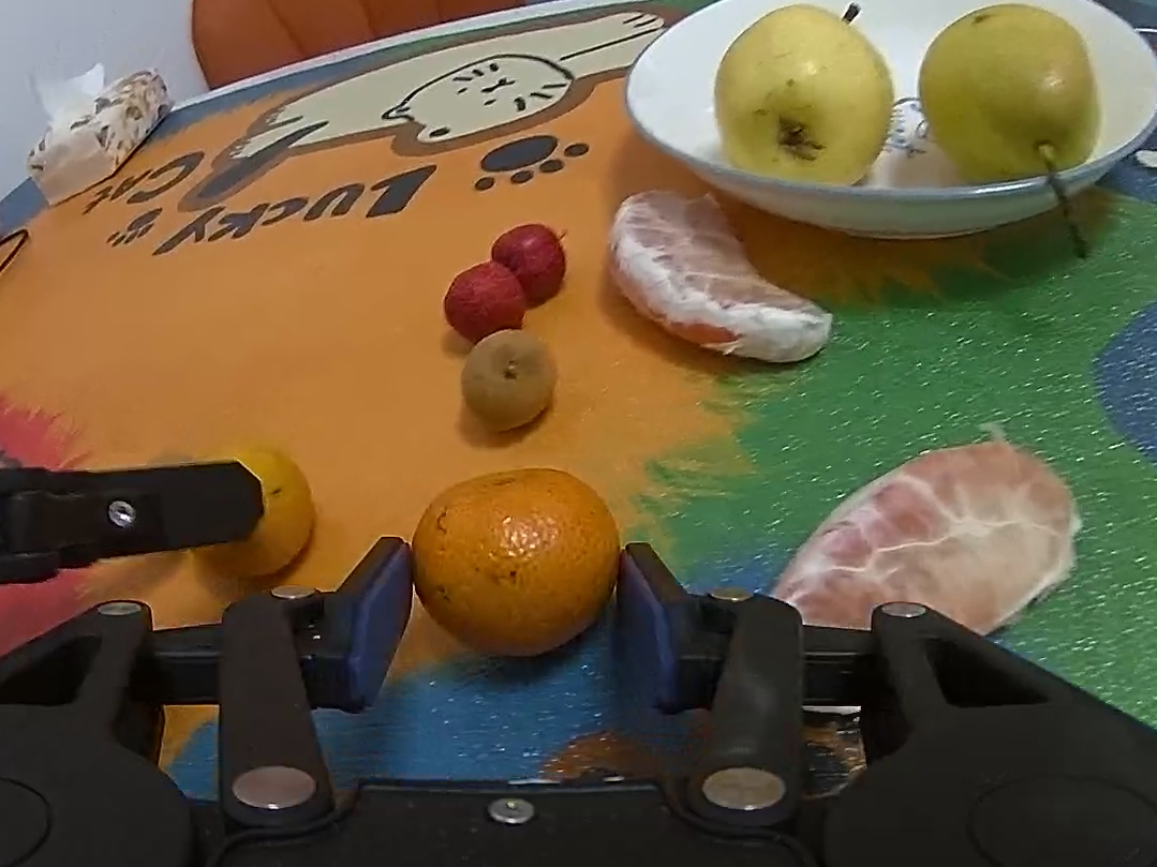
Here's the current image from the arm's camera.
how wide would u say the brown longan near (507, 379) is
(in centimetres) 2.7 centimetres.
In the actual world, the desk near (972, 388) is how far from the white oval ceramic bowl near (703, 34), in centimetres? 20.4 centimetres.
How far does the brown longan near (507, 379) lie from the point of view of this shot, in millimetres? 218 millimetres.
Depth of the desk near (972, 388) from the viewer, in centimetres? 18.5 centimetres.
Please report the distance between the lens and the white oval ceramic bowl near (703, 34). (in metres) 0.319 metres.
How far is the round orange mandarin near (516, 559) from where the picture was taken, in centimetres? 13.1 centimetres.
